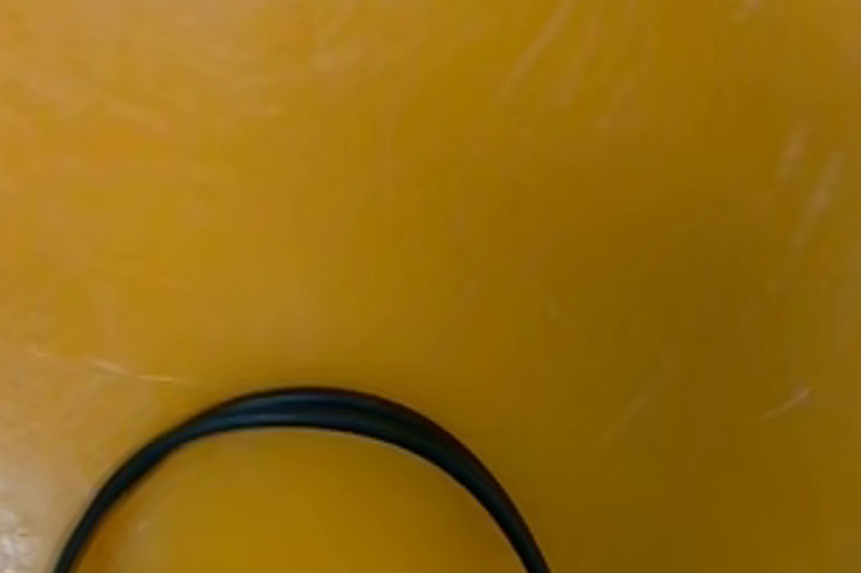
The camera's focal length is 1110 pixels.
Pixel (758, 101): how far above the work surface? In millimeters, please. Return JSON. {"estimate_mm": 0}
